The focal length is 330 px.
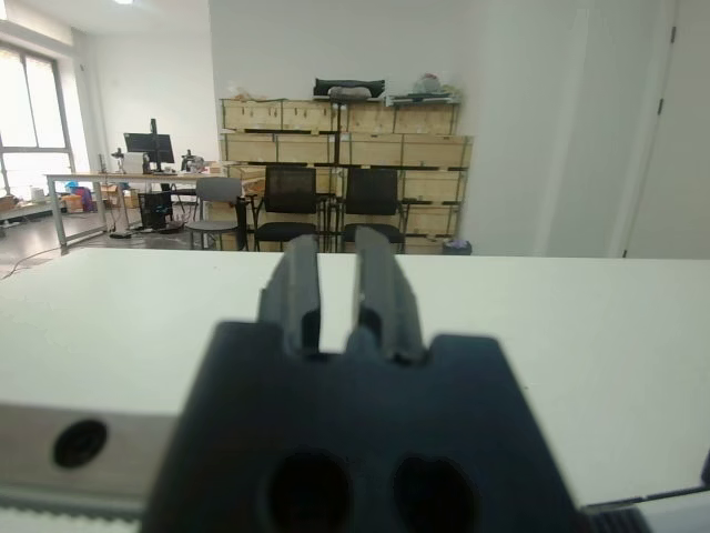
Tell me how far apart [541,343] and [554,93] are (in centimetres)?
277.8

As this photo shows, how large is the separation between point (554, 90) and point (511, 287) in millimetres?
2622

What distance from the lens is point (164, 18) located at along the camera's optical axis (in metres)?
3.424

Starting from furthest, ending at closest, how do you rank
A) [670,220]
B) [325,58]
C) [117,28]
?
[117,28] → [325,58] → [670,220]

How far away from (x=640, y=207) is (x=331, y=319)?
2994 millimetres

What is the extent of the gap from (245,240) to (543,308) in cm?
218.5

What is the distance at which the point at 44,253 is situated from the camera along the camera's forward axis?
105.59 inches

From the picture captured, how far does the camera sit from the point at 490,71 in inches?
94.40

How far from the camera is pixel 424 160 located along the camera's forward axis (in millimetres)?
2587

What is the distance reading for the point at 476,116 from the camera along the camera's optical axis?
8.147 feet

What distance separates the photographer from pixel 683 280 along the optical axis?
1.783 ft

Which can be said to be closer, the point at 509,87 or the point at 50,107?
the point at 509,87

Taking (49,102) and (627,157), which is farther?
(49,102)

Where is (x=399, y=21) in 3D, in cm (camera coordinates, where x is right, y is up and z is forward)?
(50.3, 192.6, 254.6)

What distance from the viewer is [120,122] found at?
3.837 metres

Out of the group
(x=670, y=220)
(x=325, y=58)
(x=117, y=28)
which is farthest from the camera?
(x=117, y=28)

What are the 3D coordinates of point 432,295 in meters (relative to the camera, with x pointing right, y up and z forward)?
(0.136, -0.039, 0.462)

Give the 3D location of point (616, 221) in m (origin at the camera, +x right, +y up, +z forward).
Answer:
(2.139, 0.356, 2.472)

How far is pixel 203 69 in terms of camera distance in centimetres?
364.7

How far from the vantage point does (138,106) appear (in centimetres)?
378.2

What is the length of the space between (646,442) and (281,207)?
2422mm

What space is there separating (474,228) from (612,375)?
2.562m

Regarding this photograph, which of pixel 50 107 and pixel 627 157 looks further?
pixel 50 107
